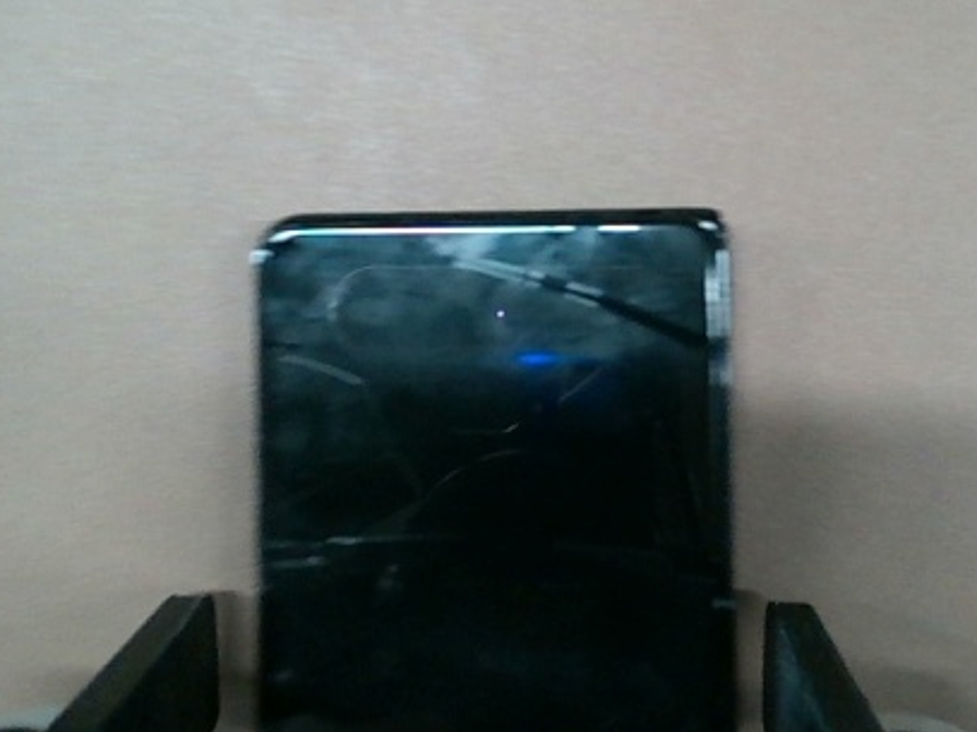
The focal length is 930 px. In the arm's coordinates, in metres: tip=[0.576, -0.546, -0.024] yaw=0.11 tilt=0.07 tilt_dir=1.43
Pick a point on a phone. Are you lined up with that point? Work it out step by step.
Phone: at (488, 478)
Going straight down, the gripper lands at: (494, 621)
Offset right in the picture ≈ 0.001 m
Offset up in the picture ≈ 0.030 m
Picture right, in the arm's axes = (cos(yaw), sin(yaw)) = (cos(0.11), sin(0.11)) = (0.994, 0.110)
Picture up, in the arm's axes = (-sin(yaw), cos(yaw)) = (-0.110, 0.994)
Move = offset right · picture right + offset up · picture up = 0.001 · (0.994, 0.110) + 0.030 · (-0.110, 0.994) = (-0.002, 0.030) m
Target = tip + move = (0.576, -0.546) + (-0.002, 0.030) = (0.574, -0.516) m
Length of the move = √((-0.002)² + 0.030²) = 0.030 m
Lined up (within 0.02 m)? 0.030 ≥ 0.02, so no
